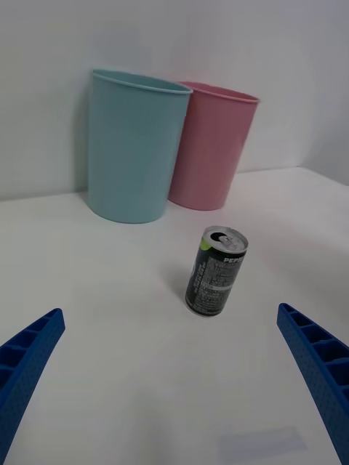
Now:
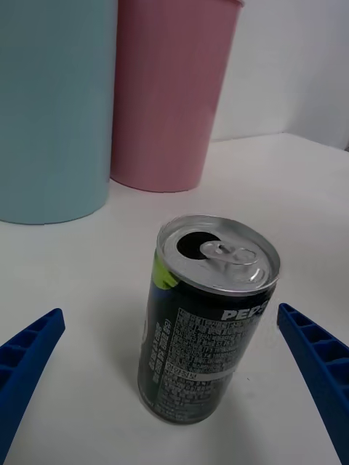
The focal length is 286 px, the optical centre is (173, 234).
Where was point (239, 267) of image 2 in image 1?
[232, 245]
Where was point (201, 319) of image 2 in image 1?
[216, 261]
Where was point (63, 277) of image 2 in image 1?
[146, 252]
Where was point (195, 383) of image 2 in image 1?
[212, 291]
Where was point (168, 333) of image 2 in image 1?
[204, 268]
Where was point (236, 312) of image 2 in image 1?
[229, 259]
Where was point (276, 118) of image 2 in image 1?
[292, 155]
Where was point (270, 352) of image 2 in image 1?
[250, 298]
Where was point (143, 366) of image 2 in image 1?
[190, 287]
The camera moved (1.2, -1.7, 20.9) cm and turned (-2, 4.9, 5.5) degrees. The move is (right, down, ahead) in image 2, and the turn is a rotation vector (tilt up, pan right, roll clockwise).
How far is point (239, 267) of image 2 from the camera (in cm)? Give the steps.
In image 1: (232, 245)
Lens distortion: small
Without the rotation = (232, 245) rotated by (2, -4.9, -5.5) degrees = (207, 230)
Shift in y = 230 - 267 = -37 px
Pixels from centre = 230 - 234 = -4 px
Depth = (focal length * move down - pixels from centre * move ahead) / shift = (286 * (-1.7) - (-4) * 20.9) / (-37) = (-486.2 - (-83.6)) / (-37) = -402.6 / (-37) = 10.9 cm
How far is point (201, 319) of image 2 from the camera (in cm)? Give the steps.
In image 1: (216, 261)
Lens distortion: small
Without the rotation = (216, 261) rotated by (2, -4.9, -5.5) degrees = (193, 248)
Shift in y = 248 - 319 = -71 px
Pixels from centre = 248 - 234 = 14 px
Depth = (focal length * move down - pixels from centre * move ahead) / shift = (286 * (-1.7) - 14 * 20.9) / (-71) = (-486.2 - 292.6) / (-71) = -778.8 / (-71) = 11.0 cm
